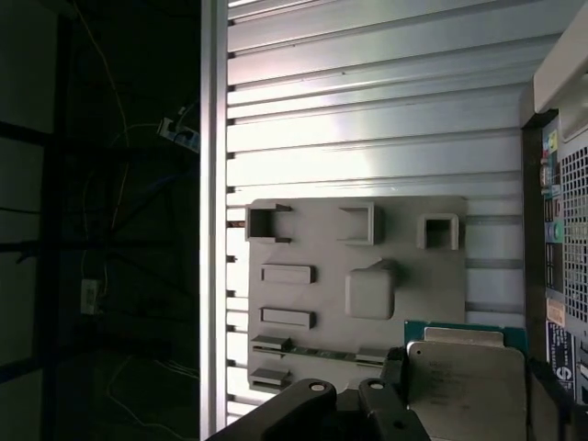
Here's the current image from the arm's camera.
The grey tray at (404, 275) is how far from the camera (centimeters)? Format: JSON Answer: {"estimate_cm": 32.2}
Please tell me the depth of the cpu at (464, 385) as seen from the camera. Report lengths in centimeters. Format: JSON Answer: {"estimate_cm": 14.3}
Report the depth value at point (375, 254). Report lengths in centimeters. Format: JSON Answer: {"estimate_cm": 33.0}
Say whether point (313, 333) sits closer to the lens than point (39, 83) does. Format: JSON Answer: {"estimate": true}
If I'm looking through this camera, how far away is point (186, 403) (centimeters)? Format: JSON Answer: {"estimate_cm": 134.6}
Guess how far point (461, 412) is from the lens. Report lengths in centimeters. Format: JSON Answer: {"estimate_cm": 14.1}
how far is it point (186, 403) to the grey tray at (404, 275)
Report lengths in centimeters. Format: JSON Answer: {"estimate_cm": 129.1}
